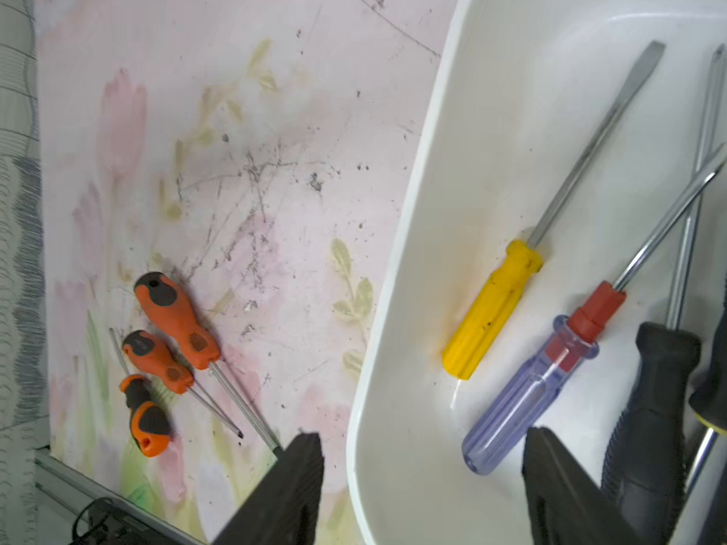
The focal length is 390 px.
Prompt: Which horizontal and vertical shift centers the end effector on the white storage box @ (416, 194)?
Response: left by 0.2 cm / up by 3.5 cm

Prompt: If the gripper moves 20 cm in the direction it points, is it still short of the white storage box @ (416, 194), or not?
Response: no

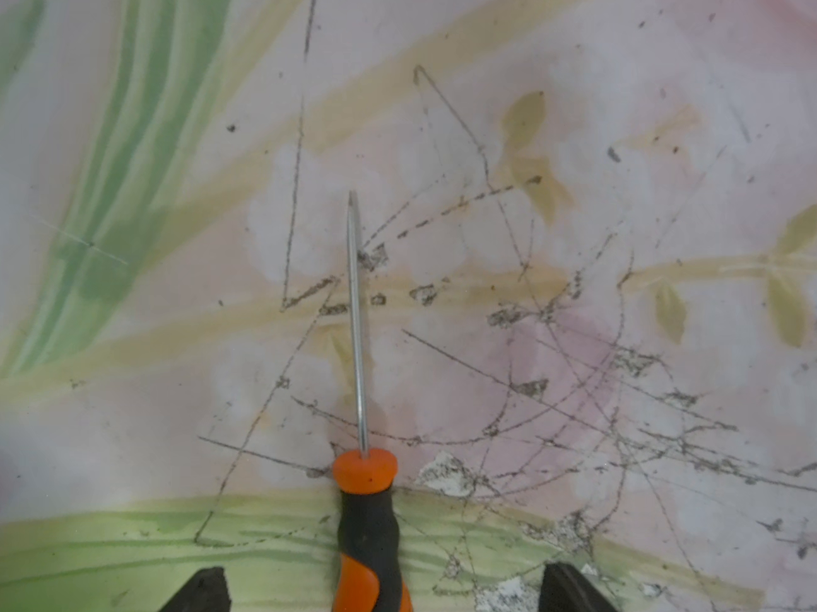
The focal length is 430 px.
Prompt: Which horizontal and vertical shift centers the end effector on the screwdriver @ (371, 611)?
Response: left by 0.4 cm / down by 3.0 cm

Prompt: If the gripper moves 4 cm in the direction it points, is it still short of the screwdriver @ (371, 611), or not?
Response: no

